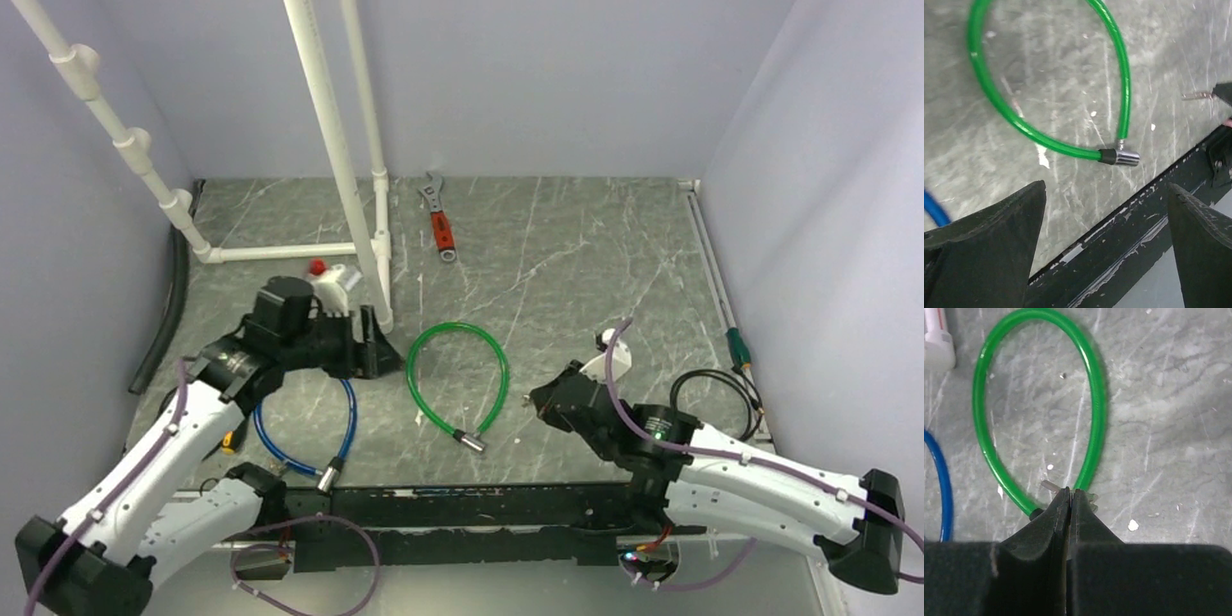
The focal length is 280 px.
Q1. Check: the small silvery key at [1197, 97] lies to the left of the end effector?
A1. no

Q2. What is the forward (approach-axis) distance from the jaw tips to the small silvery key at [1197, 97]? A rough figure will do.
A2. 12 inches

